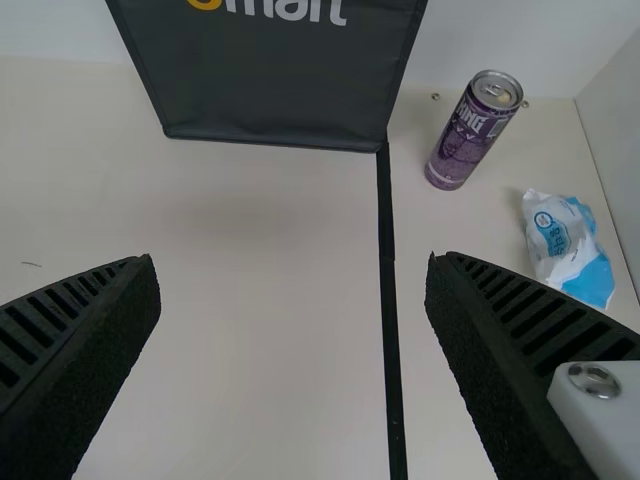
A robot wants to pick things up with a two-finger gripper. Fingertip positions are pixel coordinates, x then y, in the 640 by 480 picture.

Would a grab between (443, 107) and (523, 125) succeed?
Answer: Yes

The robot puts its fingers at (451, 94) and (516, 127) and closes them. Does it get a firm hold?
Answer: Yes

